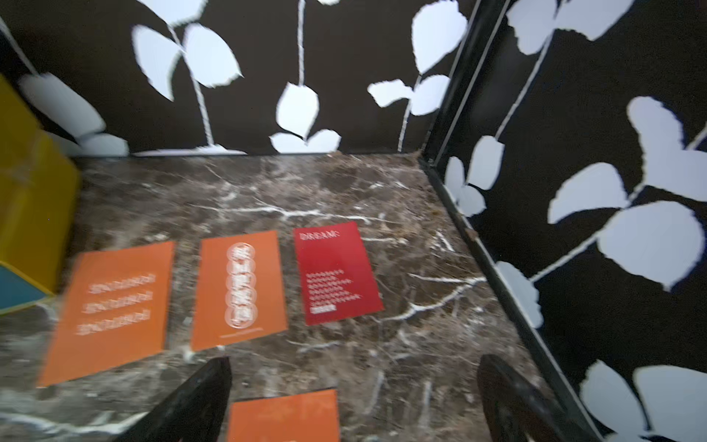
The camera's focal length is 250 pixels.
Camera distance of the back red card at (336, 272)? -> It's roughly 342 millimetres from the lens.
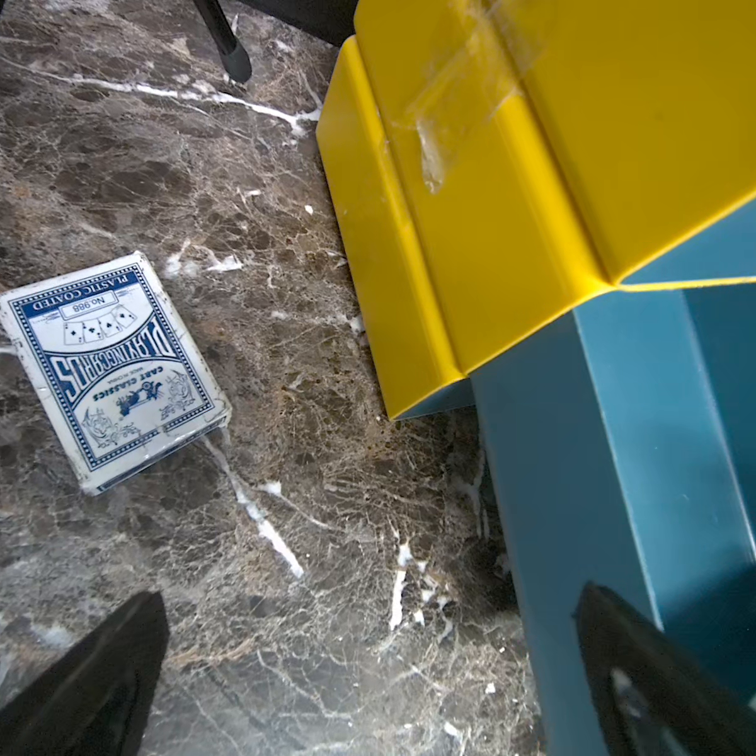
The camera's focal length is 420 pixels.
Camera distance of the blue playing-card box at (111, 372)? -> It's roughly 191 millimetres from the lens.
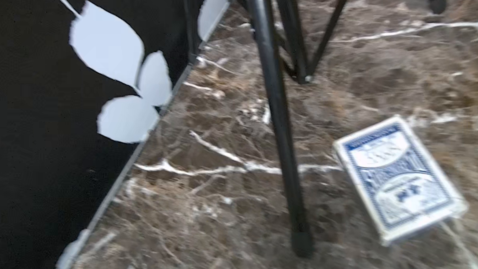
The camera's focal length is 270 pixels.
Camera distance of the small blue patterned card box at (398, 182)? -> It's roughly 213 millimetres from the lens.
